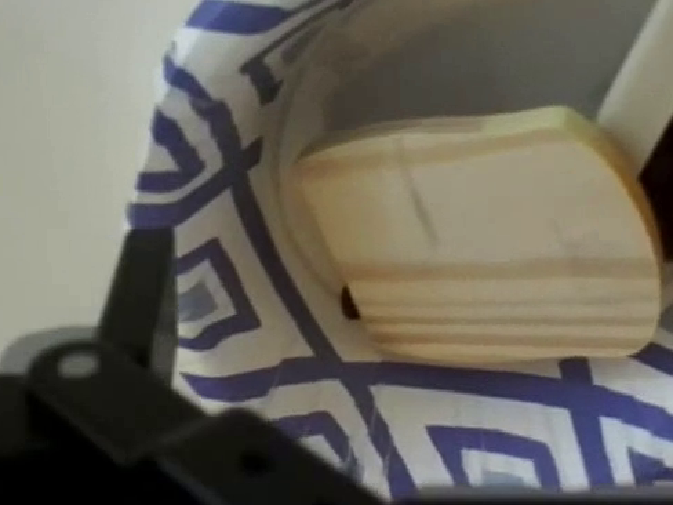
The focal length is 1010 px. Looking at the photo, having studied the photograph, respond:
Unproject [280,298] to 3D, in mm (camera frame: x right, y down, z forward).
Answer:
(-13, 10, 234)

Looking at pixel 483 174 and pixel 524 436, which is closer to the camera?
pixel 483 174

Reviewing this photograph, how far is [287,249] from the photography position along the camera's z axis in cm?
23.8

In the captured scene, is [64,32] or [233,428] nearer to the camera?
[233,428]

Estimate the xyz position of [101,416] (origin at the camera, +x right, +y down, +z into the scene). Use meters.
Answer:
(-0.025, 0.017, 0.107)

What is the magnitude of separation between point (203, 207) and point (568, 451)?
0.101 metres

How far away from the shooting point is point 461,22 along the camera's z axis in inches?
8.30

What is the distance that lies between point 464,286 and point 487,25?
0.182ft

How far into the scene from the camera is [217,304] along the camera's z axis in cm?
21.8

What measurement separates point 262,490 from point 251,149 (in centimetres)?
13.3

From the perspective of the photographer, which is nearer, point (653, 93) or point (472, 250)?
point (653, 93)

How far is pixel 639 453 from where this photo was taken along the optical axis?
0.232 meters

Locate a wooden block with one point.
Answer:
(494, 240)

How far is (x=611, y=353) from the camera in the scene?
22.0cm

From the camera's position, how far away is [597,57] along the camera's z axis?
0.214 m

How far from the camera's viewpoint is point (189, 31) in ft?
0.586

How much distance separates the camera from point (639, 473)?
230 millimetres

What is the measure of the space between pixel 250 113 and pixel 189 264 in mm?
34
